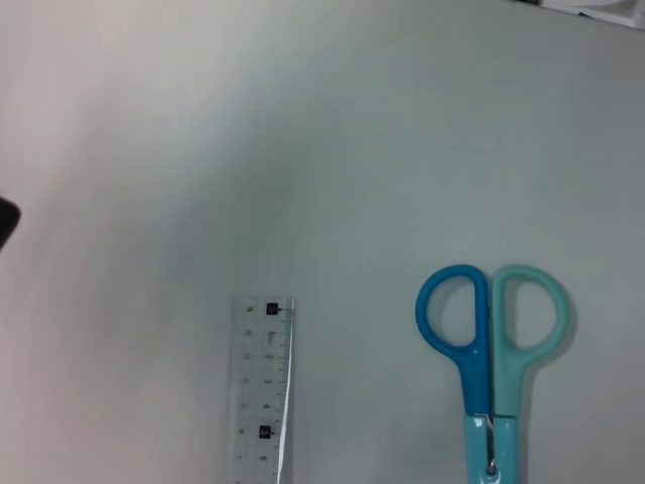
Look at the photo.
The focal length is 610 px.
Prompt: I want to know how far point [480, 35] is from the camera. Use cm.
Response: 24.7 centimetres.

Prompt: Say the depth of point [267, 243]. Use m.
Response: 0.267 metres.

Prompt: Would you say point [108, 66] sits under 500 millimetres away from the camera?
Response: Yes.

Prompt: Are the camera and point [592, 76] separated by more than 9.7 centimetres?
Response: Yes.

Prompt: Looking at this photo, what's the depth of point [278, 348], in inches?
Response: 10.1 inches.

